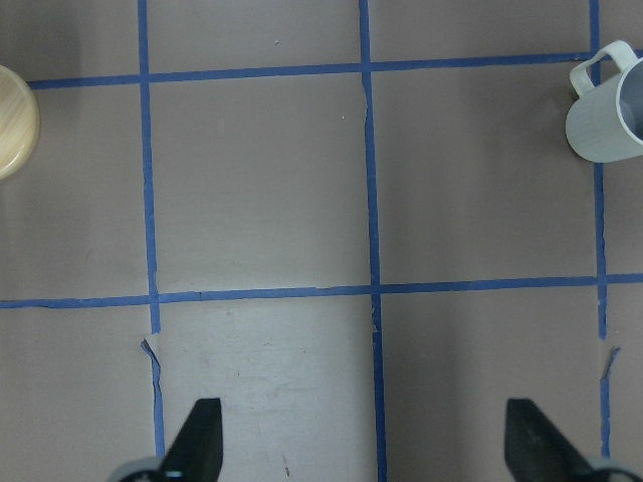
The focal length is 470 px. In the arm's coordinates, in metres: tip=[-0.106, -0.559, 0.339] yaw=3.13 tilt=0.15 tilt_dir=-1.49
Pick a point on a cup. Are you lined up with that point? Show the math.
Cup: at (604, 126)
Where the gripper would land: (343, 308)
Gap right in the image ≈ 0.239 m
Gap up in the image ≈ 0.167 m
Image right, in the arm's axes = (cos(yaw), sin(yaw)) = (cos(3.13), sin(3.13)) = (-1.000, 0.012)
Image up, in the arm's axes = (-sin(yaw), cos(yaw)) = (-0.012, -1.000)
Move = gap right · image right + gap up · image up = 0.239 · (-1.000, 0.012) + 0.167 · (-0.012, -1.000) = (-0.241, -0.164) m
Target = tip + move = (-0.106, -0.559) + (-0.241, -0.164) = (-0.347, -0.723) m
Distance to move = √((-0.241)² + (-0.164)²) = 0.292 m
Lined up (within 0.02 m)? 0.292 ≥ 0.02, so no
